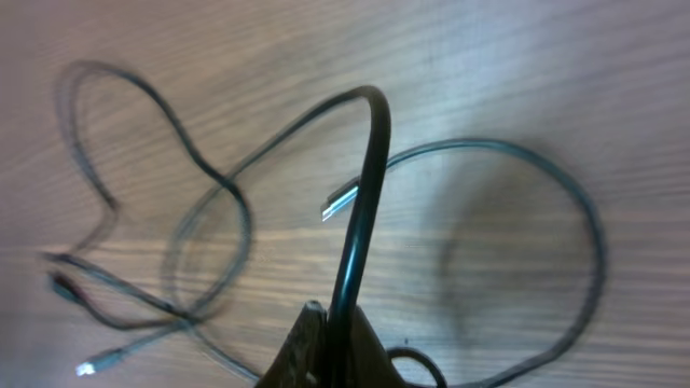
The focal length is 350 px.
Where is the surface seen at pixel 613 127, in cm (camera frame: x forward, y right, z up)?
(16.4, 12.9, 3.1)

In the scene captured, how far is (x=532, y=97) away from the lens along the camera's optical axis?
17.4cm

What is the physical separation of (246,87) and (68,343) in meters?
0.337

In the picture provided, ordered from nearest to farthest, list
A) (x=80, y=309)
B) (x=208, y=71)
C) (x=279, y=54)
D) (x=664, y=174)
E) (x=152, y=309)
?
(x=664, y=174)
(x=279, y=54)
(x=208, y=71)
(x=152, y=309)
(x=80, y=309)

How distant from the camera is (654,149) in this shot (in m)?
0.161

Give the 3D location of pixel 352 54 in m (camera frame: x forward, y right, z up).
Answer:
(0.202, 0.006, 0.080)

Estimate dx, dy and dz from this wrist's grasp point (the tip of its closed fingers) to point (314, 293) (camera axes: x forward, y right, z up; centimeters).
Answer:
(14.5, -1.9, -3.5)

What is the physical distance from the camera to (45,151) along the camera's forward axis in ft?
1.032

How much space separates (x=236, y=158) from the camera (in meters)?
0.243

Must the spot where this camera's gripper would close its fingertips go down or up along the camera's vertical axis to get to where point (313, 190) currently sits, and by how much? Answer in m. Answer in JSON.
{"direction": "up", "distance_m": 0.036}

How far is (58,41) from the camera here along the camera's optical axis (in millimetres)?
284

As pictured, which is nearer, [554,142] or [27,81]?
[554,142]

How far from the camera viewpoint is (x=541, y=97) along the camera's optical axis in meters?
0.173

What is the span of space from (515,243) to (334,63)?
0.144 m

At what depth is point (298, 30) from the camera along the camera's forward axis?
21.1 cm

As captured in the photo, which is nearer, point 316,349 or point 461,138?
point 316,349

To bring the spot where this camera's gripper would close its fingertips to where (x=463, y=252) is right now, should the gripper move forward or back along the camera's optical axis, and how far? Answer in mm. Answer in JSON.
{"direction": "forward", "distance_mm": 105}

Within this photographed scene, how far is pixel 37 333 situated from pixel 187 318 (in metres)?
0.222

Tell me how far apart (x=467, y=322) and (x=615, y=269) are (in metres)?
0.080

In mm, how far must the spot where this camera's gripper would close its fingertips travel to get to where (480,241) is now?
127

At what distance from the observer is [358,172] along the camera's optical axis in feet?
0.699

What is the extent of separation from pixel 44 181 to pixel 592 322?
43.9cm

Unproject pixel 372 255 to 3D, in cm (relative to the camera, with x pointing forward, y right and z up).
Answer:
(21.9, 1.9, -4.0)

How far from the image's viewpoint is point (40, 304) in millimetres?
361

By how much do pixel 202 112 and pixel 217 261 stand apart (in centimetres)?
11.0

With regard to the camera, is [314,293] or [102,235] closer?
[314,293]

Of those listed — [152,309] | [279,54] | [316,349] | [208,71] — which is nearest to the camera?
[316,349]
